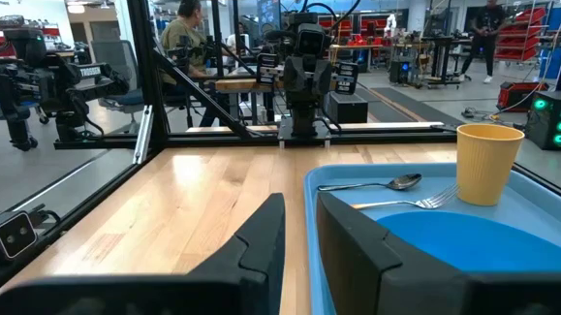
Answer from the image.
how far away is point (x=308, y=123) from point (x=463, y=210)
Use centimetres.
38.2 cm
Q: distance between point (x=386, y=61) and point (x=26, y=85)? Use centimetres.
557.4 cm
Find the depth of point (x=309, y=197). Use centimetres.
46.0 cm
